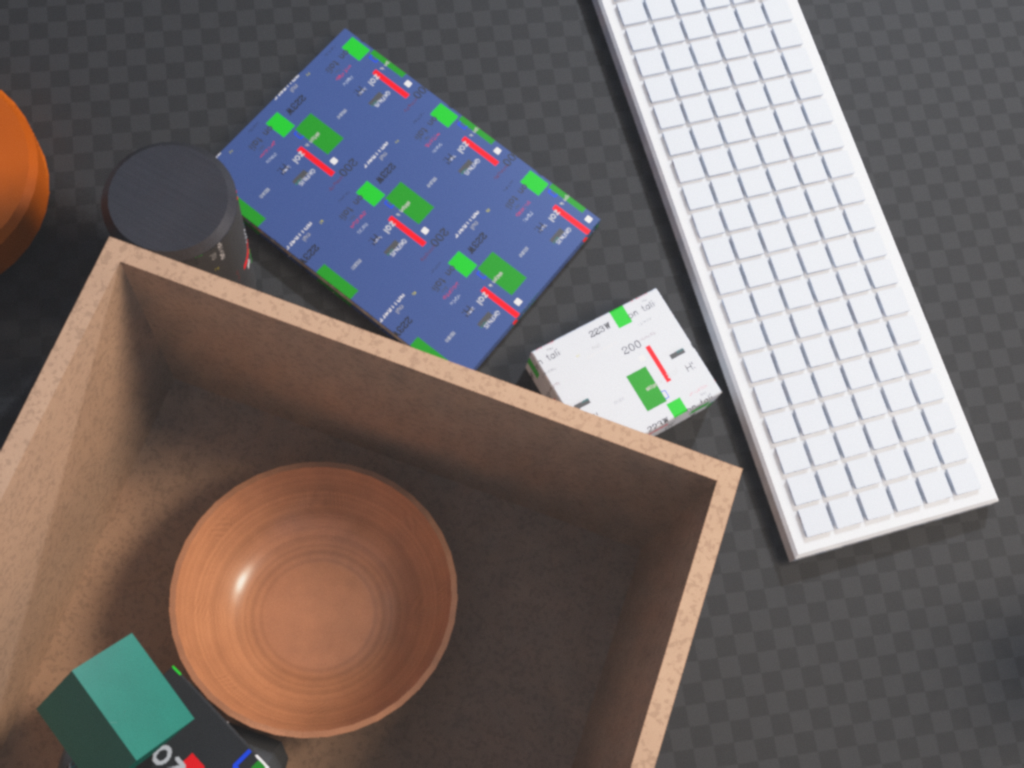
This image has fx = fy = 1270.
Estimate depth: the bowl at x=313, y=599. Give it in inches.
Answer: Around 26.9 inches
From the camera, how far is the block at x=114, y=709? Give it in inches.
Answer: Around 20.6 inches
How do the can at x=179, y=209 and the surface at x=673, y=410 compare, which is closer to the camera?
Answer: The can at x=179, y=209
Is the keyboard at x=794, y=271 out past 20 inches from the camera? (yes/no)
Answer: Yes
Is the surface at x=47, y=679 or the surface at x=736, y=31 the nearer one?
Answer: The surface at x=47, y=679
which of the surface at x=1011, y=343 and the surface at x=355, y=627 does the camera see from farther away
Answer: The surface at x=1011, y=343
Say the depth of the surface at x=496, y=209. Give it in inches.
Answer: Around 30.1 inches
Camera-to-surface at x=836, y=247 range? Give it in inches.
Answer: Around 30.5 inches
